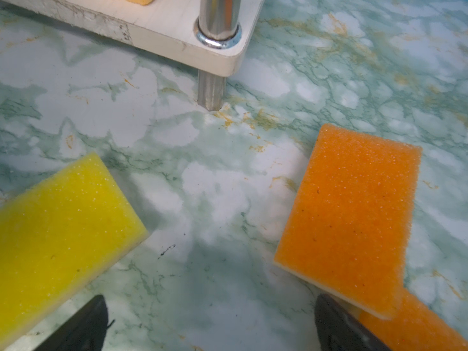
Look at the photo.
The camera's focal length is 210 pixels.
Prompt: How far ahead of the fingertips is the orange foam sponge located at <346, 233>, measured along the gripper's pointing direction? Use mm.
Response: ~48 mm.

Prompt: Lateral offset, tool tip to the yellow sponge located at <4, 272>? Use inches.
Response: 4.8 in left.

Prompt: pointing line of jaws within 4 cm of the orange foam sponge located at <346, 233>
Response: No.

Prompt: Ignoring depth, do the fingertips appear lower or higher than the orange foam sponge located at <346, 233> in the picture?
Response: Lower.

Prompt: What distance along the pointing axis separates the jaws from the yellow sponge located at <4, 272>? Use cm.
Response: ~3.1 cm.

